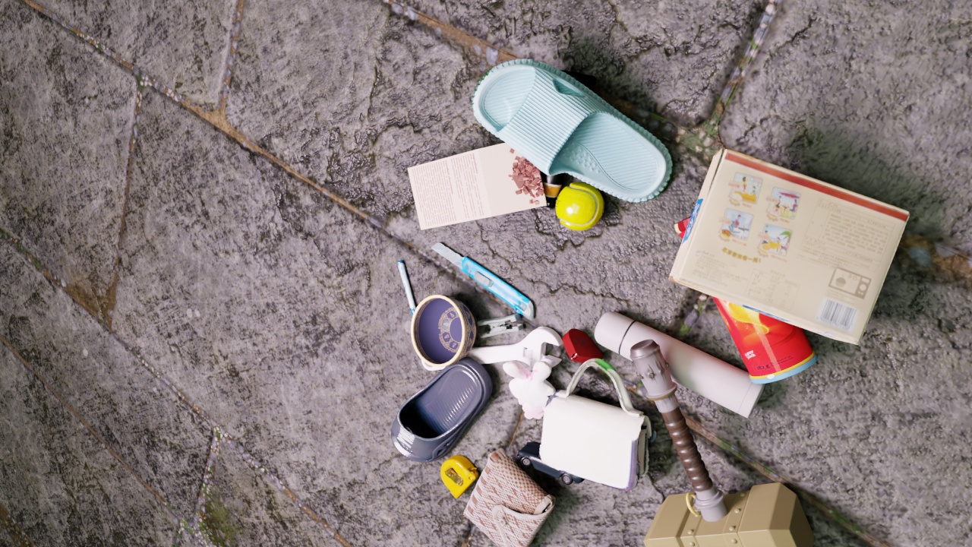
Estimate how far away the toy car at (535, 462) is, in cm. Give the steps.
Edges: (528, 442), (578, 483)
Real span across the line of sight ≈ 9.8 cm
Span in pixels = √((578 - 528)² + (483 - 442)²) = 65 px
Focal length ≈ 700 px
Distance = focal length × real span / span in pixels = 700 × 9.8 / 65 = 105.5 cm
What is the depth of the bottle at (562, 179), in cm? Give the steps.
Edges: (578, 72), (552, 207)
Real span across the line of sight ≈ 18.6 cm
Span in pixels = √((578 - 552)² + (207 - 72)²) = 137 px
Distance = focal length × real span / span in pixels = 700 × 18.6 / 137 = 95.0 cm
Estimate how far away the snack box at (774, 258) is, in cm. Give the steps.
Edges: (692, 211), (885, 280)
Real span across the line of sight ≈ 22.5 cm
Span in pixels = √((885 - 692)² + (280 - 211)²) = 205 px
Distance = focal length × real span / span in pixels = 700 × 22.5 / 205 = 76.8 cm
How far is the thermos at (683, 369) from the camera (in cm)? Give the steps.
Edges: (597, 321), (757, 401)
Real span across the line of sight ≈ 23.7 cm
Span in pixels = √((757 - 597)² + (401 - 321)²) = 179 px
Distance = focal length × real span / span in pixels = 700 × 23.7 / 179 = 92.7 cm
